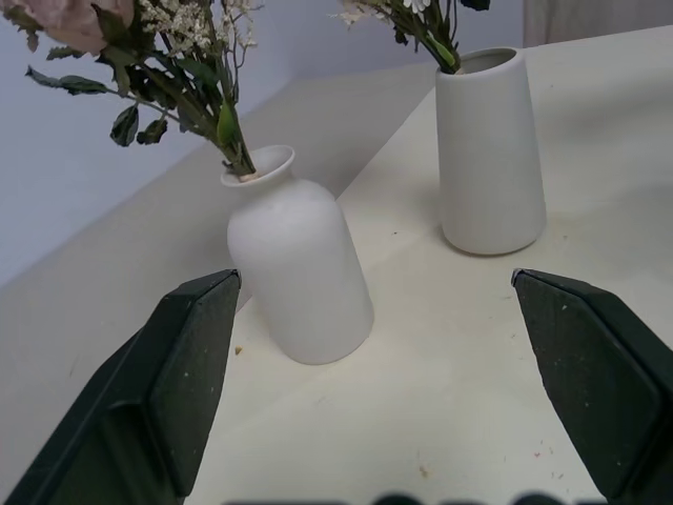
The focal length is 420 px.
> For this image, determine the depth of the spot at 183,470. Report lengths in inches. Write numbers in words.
Three inches
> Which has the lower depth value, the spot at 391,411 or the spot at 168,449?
The spot at 168,449
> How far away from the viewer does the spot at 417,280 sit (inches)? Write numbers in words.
Thirteen inches
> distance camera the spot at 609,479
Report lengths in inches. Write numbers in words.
Three inches
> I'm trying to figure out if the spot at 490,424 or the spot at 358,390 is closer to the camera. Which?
The spot at 490,424
